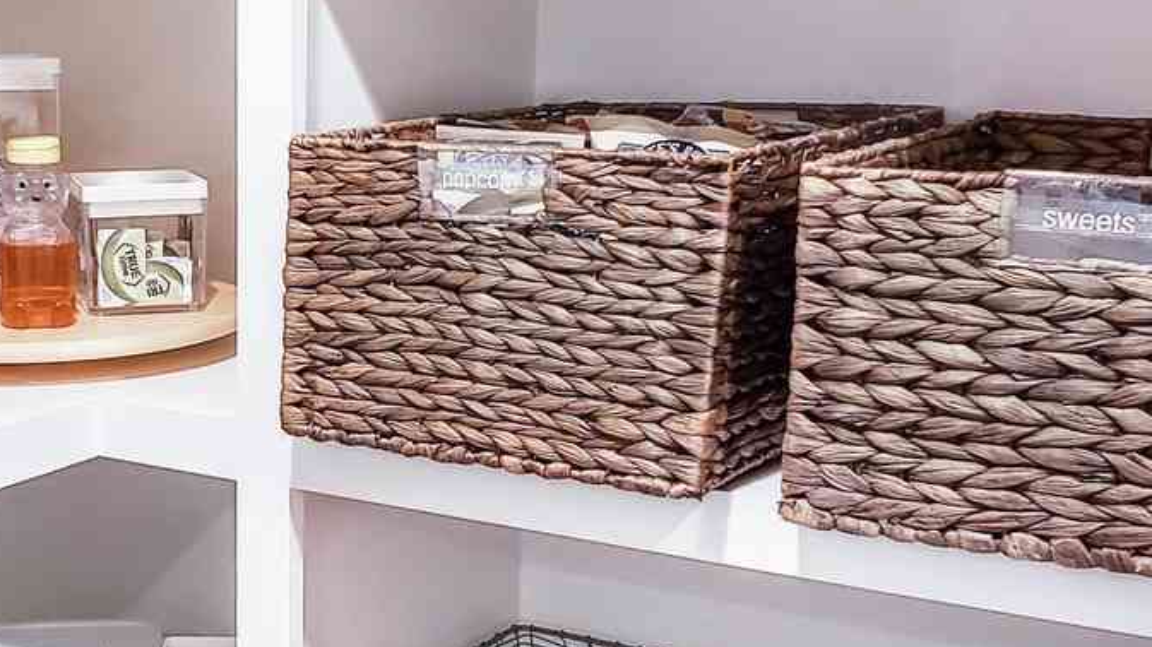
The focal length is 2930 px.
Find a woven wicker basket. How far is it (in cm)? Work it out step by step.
Pixel: (555, 308)
Edges: (286, 322), (789, 295)
Size in the image = sqrt((789 - 286)^2 + (322 - 295)^2) = 504 px
Physical size ≈ 29.9 cm
Depth = focal length * physical size / size in the image = 2930 * 29.9 / 504 = 173.8 cm
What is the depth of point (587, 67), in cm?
216.9
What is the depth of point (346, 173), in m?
1.795
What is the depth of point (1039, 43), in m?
1.956
